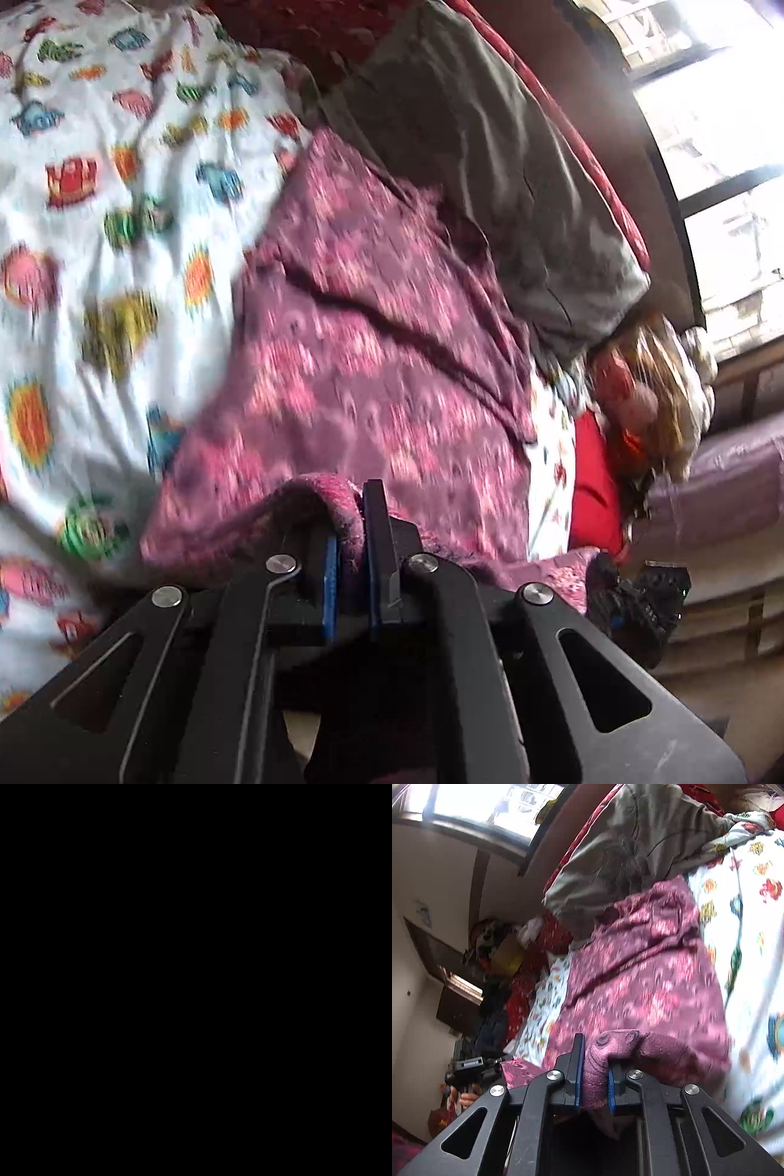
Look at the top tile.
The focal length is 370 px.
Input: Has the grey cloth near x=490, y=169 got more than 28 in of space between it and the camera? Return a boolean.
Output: False
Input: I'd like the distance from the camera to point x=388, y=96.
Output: 35 cm
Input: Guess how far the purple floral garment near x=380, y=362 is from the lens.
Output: 31 cm
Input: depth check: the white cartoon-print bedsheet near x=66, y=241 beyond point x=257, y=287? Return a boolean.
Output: False
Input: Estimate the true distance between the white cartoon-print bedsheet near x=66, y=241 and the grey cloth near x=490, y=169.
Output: 45 cm
